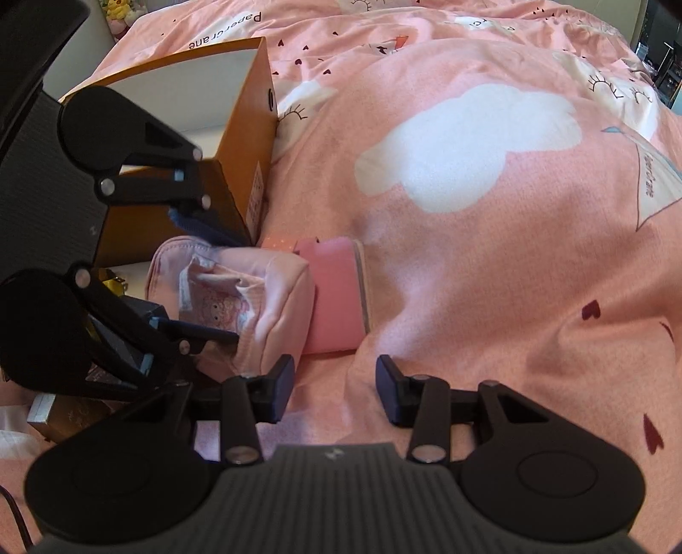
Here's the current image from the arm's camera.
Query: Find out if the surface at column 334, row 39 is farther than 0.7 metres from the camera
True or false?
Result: false
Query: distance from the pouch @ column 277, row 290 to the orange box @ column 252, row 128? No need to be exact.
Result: approximately 0.15 metres
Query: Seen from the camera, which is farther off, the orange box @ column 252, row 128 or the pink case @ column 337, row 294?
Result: the orange box
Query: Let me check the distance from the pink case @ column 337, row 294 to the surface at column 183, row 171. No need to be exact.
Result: approximately 0.11 metres
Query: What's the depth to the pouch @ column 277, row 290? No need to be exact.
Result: approximately 0.17 metres
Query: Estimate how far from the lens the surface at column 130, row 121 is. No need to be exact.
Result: approximately 0.11 metres
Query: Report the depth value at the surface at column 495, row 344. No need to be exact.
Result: approximately 0.13 metres
